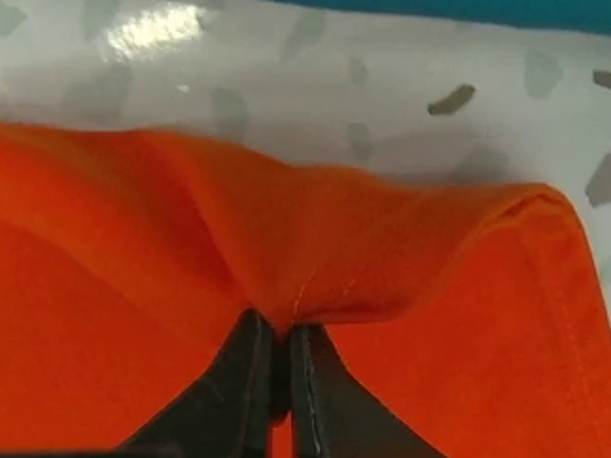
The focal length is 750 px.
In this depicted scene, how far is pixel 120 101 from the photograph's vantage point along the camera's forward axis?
206 millimetres

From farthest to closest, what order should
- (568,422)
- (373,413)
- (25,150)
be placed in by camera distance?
(568,422) > (25,150) > (373,413)

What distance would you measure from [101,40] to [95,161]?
3.4 cm

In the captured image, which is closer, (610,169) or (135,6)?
(135,6)

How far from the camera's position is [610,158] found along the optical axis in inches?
8.65

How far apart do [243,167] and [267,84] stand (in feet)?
0.086

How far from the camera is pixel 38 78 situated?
0.203m

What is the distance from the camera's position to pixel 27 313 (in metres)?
0.218

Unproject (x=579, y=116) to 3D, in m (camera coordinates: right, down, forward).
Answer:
(0.079, -0.032, 0.216)

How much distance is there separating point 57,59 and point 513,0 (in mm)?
123

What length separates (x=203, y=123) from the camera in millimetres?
209

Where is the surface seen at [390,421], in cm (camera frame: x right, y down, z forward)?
(1.0, 2.3, 9.0)

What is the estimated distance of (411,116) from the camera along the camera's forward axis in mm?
213

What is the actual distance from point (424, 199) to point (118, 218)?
81 mm

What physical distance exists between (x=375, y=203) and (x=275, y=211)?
26 mm

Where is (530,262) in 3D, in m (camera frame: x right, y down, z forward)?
(0.067, 0.010, 0.224)

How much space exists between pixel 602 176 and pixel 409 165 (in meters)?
0.058

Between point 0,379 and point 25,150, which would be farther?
point 0,379

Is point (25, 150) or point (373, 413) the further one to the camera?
point (25, 150)

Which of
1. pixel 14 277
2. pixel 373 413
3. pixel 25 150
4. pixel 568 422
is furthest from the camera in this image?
pixel 568 422

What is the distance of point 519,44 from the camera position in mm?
210

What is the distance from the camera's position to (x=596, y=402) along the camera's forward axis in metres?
0.234

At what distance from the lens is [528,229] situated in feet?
0.716
